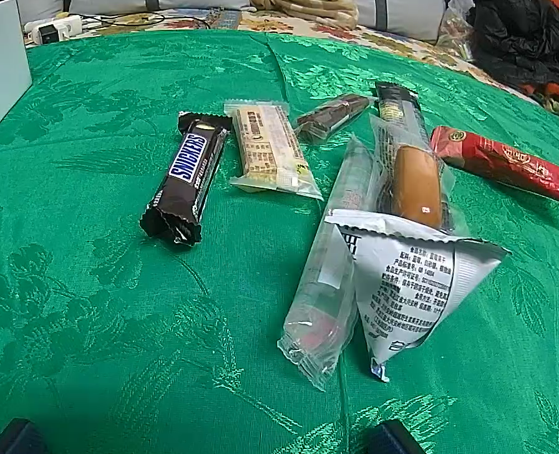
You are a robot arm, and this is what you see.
**Question:** I'd like the distance from the camera to the beige wafer pack at (x=271, y=146). In centimeters, please. Reply in plain English.
**Answer:** Relative to the camera, the beige wafer pack at (x=271, y=146) sits at a depth of 20.2 cm.

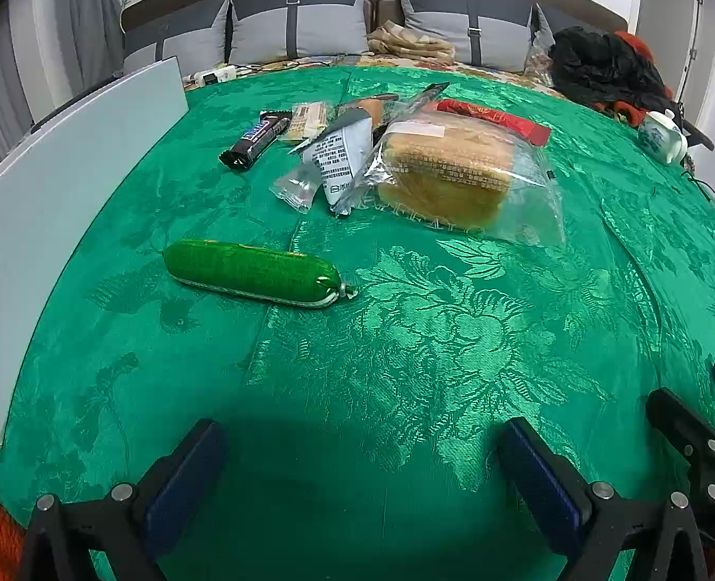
**Question:** I'd like the distance from the camera to the green tablecloth at (x=460, y=335). In centimeters, please. Reply in plain English.
**Answer:** Relative to the camera, the green tablecloth at (x=460, y=335) sits at a depth of 13.2 cm.

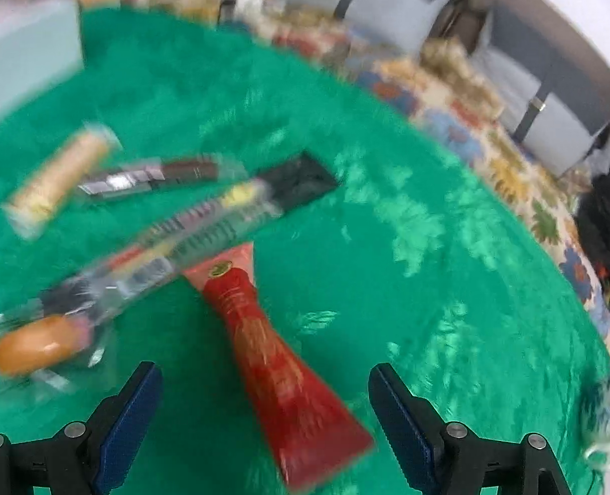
**Question:** I'd like the distance from the camera to the beige wafer bar at (x=60, y=180). In centimeters, please. Reply in plain English.
**Answer:** Relative to the camera, the beige wafer bar at (x=60, y=180) sits at a depth of 15.3 cm.

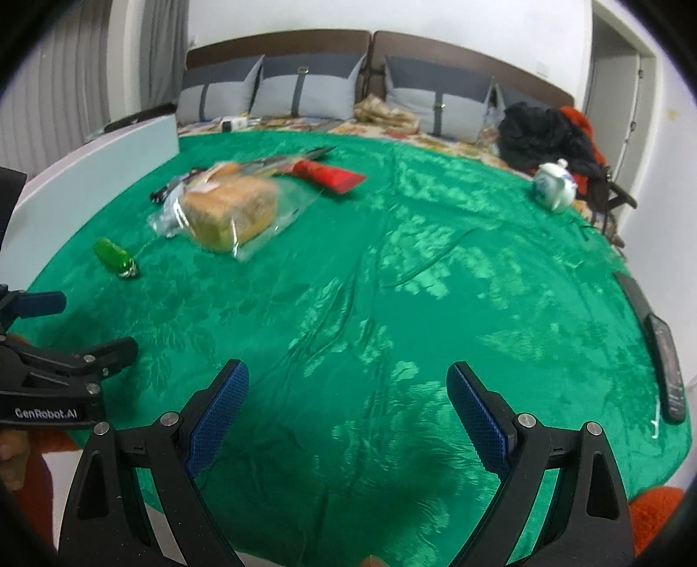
**Question:** I'd like the distance from the camera to point (x=208, y=483). In centimeters, please. Reply in plain English.
**Answer:** Relative to the camera, point (x=208, y=483) sits at a depth of 9.4 cm.

